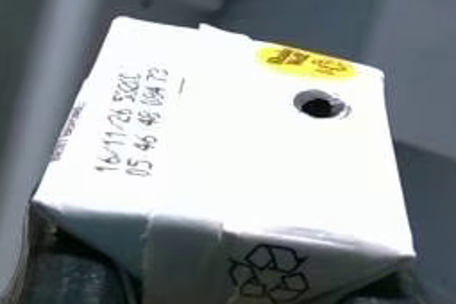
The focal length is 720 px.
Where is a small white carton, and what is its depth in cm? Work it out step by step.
Position in the image: (224, 163)
Edge pixels: (55, 149), (410, 236)
Size in pixels = sqrt((410 - 55)**2 + (236 - 149)**2) = 366 px
Physical size ~ 3.7 cm
Distance = focal length * physical size / size in pixels = 720 * 3.7 / 366 = 7.3 cm
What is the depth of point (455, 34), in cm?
39.0
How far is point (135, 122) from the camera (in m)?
0.082
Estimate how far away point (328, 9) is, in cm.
43.2
